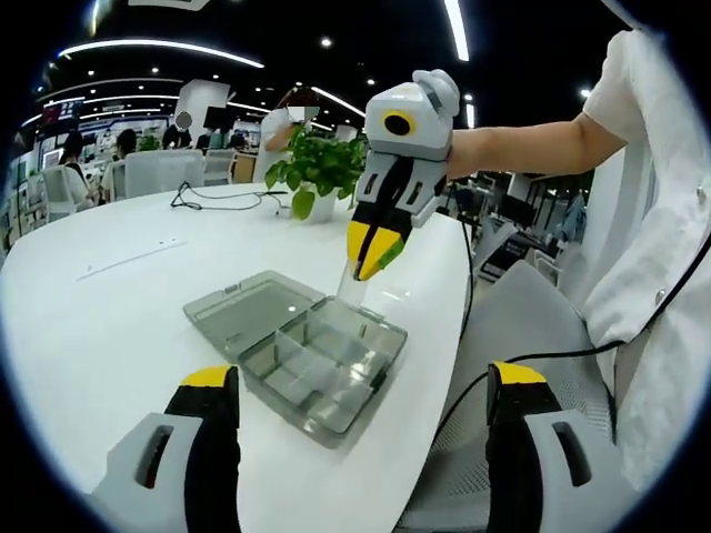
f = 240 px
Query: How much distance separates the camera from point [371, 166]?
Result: 8.6 in
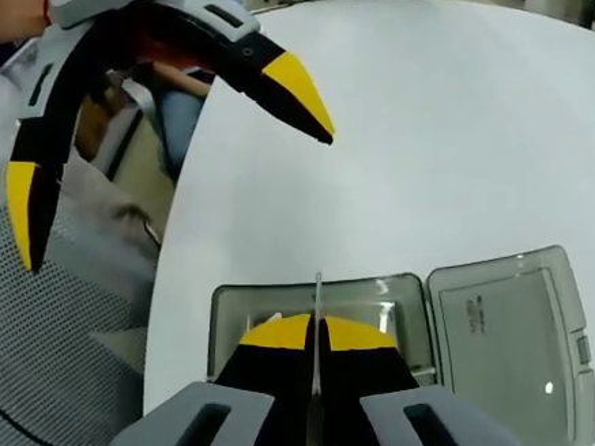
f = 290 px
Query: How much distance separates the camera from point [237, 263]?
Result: 8.5 in
